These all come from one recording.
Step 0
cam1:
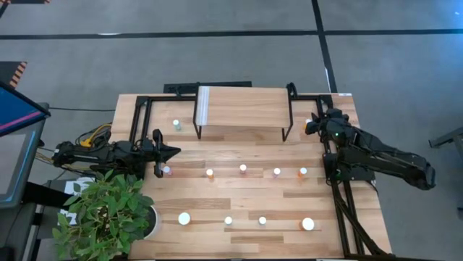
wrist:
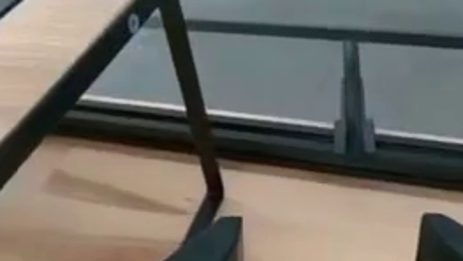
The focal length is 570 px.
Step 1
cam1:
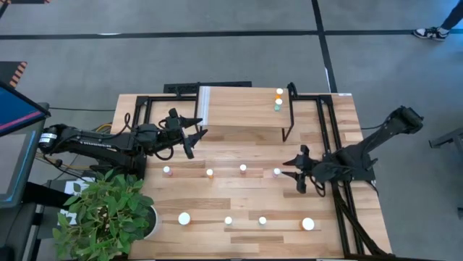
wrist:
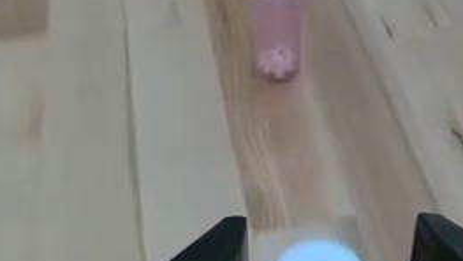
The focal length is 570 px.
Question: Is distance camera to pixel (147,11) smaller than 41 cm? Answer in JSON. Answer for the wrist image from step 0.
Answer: {"result": true}

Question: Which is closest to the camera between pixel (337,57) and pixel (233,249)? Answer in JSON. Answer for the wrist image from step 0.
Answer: {"result": "pixel (233,249)"}

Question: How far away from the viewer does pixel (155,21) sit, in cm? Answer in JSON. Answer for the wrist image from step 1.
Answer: {"result_cm": 32.0}

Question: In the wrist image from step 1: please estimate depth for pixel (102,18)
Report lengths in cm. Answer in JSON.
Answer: {"result_cm": 32.6}

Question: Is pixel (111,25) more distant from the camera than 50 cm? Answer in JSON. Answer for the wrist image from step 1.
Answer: {"result": false}

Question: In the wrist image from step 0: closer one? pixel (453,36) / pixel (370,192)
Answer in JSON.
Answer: {"result": "pixel (370,192)"}

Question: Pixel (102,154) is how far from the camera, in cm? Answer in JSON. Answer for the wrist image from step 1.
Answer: {"result_cm": 26.5}

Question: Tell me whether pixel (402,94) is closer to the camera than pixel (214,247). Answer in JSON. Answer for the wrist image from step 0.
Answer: {"result": false}

